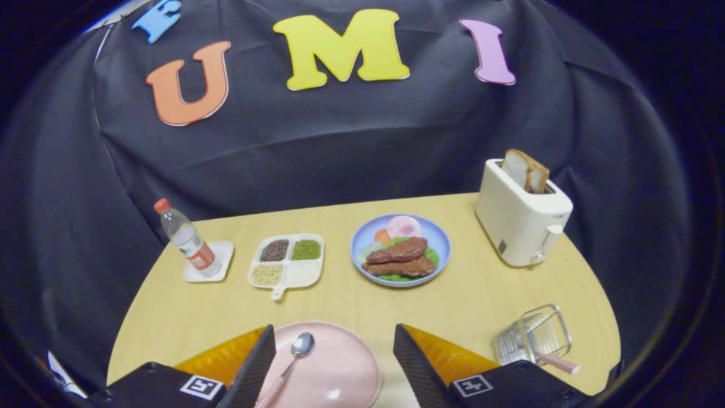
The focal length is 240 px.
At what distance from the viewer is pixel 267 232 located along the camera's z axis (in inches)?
22.54

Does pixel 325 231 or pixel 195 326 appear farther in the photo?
pixel 325 231

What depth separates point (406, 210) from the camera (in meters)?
0.623

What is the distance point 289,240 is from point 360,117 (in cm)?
43.0

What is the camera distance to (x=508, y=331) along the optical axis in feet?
0.915

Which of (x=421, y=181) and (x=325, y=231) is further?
(x=421, y=181)

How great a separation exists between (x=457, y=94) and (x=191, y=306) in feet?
3.078

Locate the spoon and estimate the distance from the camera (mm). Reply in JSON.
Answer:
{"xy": [287, 370], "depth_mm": 253}

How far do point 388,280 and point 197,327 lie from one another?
394mm

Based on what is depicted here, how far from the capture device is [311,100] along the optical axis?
1.946ft

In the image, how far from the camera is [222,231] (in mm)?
582

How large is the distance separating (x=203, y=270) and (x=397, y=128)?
0.664 meters

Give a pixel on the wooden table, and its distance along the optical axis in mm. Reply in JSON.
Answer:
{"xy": [482, 298], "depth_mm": 369}

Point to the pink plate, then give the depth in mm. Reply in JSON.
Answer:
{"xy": [336, 378], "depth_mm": 248}

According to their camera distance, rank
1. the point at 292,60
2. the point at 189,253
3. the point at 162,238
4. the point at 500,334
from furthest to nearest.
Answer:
the point at 162,238, the point at 292,60, the point at 189,253, the point at 500,334

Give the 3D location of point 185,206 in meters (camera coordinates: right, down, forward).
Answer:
(-0.651, -0.007, 0.699)

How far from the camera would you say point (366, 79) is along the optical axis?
22.69 inches

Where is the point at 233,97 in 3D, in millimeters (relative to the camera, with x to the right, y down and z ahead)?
(-357, -370, 544)

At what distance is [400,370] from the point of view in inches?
10.30

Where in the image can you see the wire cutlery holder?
(535,335)

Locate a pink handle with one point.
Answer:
(558, 363)

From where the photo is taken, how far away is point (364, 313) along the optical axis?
1.188 feet

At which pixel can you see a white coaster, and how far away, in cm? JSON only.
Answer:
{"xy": [222, 254], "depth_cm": 47.9}
